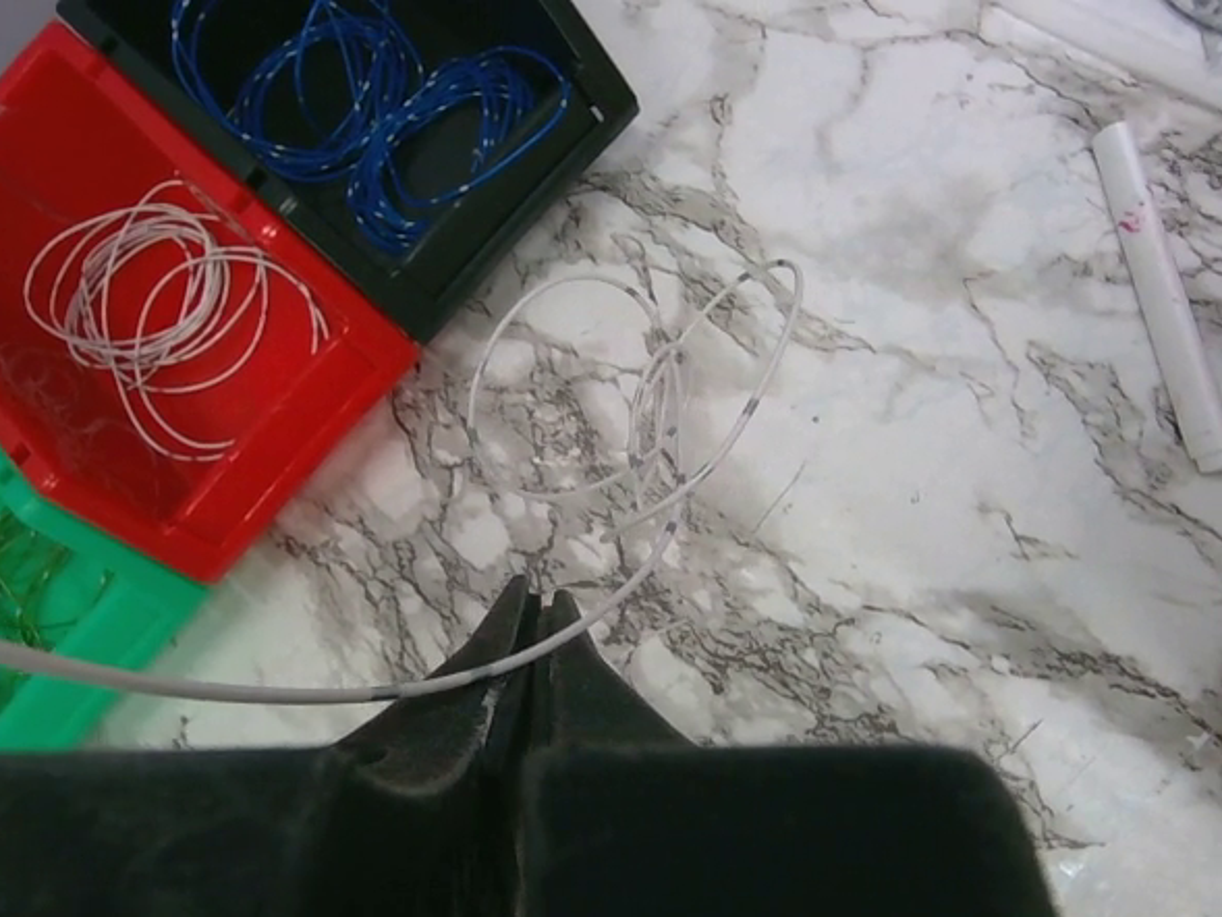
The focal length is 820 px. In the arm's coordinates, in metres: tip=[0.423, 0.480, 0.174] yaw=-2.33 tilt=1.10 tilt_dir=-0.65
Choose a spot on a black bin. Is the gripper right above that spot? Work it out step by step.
Black bin: pixel (420, 289)
Where the gripper would land: (653, 645)
Error right in the picture ≈ -0.073 m
Error up in the picture ≈ 0.126 m
Picture right, in the arm's axes = (cos(yaw), sin(yaw)) = (cos(-2.33), sin(-2.33)) = (-0.688, -0.725)
Picture up, in the arm's axes = (-sin(yaw), cos(yaw)) = (0.725, -0.688)
Move = error right × picture right + error up × picture up = -0.073 × (-0.688, -0.725) + 0.126 × (0.725, -0.688) = (0.142, -0.034) m
Goal = tip + move = (0.423, 0.480) + (0.142, -0.034) = (0.565, 0.446) m
Length of the move = √(0.142² + (-0.034)²) = 0.146 m
Lined up (within 0.02 m)? 0.146 ≥ 0.02, so no
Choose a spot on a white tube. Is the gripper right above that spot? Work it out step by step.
White tube: pixel (1196, 395)
Where the gripper would land: (653, 645)
Error right in the picture ≈ 0.182 m
Error up in the picture ≈ 0.075 m
Picture right, in the arm's axes = (cos(yaw), sin(yaw)) = (cos(-2.33), sin(-2.33)) = (-0.688, -0.725)
Picture up, in the arm's axes = (-sin(yaw), cos(yaw)) = (0.725, -0.688)
Move = error right × picture right + error up × picture up = 0.182 × (-0.688, -0.725) + 0.075 × (0.725, -0.688) = (-0.071, -0.184) m
Goal = tip + move = (0.423, 0.480) + (-0.071, -0.184) = (0.352, 0.296) m
Length of the move = √((-0.071)² + (-0.184)²) = 0.197 m
Lined up (within 0.02 m)? 0.197 ≥ 0.02, so no
